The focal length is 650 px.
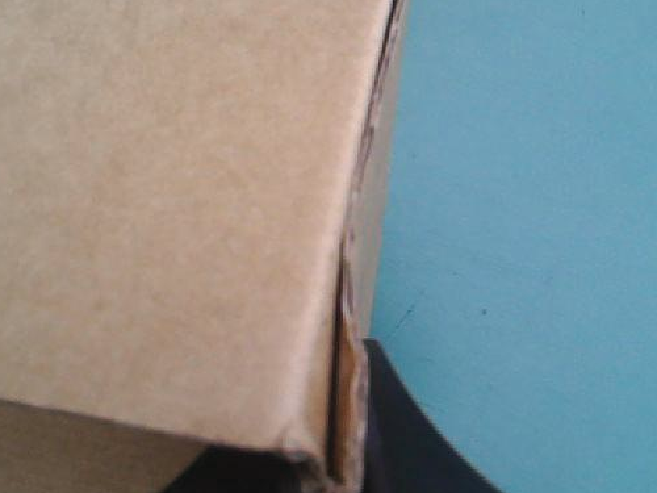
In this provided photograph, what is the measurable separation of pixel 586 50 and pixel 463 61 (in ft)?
0.21

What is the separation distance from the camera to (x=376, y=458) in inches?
3.24

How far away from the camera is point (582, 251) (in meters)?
0.33

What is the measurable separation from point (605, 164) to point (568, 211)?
0.03m

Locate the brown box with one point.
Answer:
[126, 180]

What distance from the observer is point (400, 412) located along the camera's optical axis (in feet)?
0.31

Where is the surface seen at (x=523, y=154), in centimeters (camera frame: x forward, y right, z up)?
(33.6, 10.1, 4.8)

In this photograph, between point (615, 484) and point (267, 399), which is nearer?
point (267, 399)

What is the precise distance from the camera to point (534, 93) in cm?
33.9

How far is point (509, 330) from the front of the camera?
32.8cm

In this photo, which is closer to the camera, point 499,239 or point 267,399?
point 267,399

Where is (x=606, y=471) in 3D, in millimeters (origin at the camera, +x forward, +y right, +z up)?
(323, 134, -108)

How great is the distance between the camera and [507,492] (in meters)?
0.32

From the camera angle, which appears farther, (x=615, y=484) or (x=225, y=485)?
(x=615, y=484)

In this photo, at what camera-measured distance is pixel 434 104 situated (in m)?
0.34

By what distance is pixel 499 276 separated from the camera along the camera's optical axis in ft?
1.08

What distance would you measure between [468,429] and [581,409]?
0.183 feet

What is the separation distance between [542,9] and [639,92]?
6.6 cm
